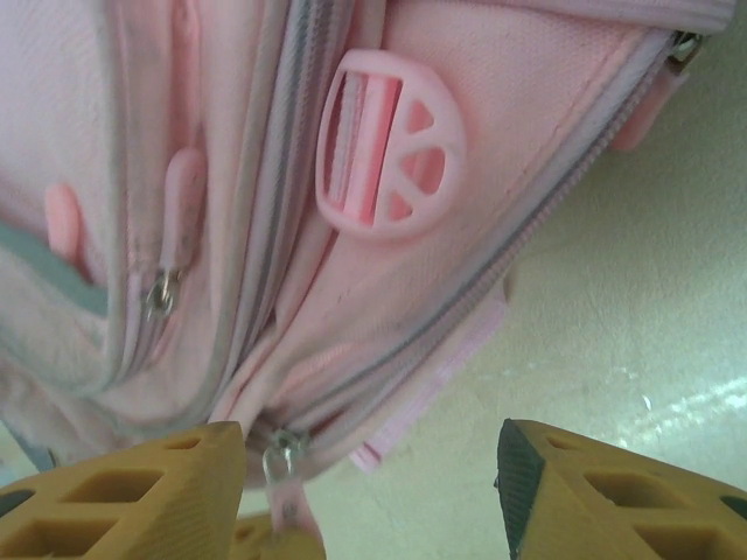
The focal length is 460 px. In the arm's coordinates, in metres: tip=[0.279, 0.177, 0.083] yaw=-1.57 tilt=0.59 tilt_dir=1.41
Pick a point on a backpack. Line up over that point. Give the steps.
Backpack: pixel (271, 204)
Going straight down, the gripper lands at: (496, 326)
Gap right in the image ≈ -0.037 m
Gap up in the image ≈ 0.045 m
Image right, in the arm's axes = (cos(yaw), sin(yaw)) = (cos(-1.57), sin(-1.57)) = (0.001, -1.000)
Image up, in the arm's axes = (-sin(yaw), cos(yaw)) = (1.000, 0.001)
Move = gap right × image right + gap up × image up = -0.037 × (0.001, -1.000) + 0.045 × (1.000, 0.001) = (0.045, 0.037) m
Target = tip + move = (0.279, 0.177) + (0.045, 0.037) = (0.324, 0.214) m
Distance to move = √(0.045² + 0.037²) = 0.058 m
Already lined up (within 0.02 m)? 0.058 ≥ 0.02, so no
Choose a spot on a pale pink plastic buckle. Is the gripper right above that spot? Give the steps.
Pale pink plastic buckle: pixel (377, 99)
Going straight down, the gripper lands at: (496, 326)
Gap right in the image ≈ -0.012 m
Gap up in the image ≈ 0.067 m
Image right, in the arm's axes = (cos(yaw), sin(yaw)) = (cos(-1.57), sin(-1.57)) = (0.001, -1.000)
Image up, in the arm's axes = (-sin(yaw), cos(yaw)) = (1.000, 0.001)
Move = gap right × image right + gap up × image up = -0.012 × (0.001, -1.000) + 0.067 × (1.000, 0.001) = (0.067, 0.012) m
Target = tip + move = (0.279, 0.177) + (0.067, 0.012) = (0.346, 0.189) m
Distance to move = √(0.067² + 0.012²) = 0.068 m
Lined up (within 0.02 m)? 0.068 ≥ 0.02, so no
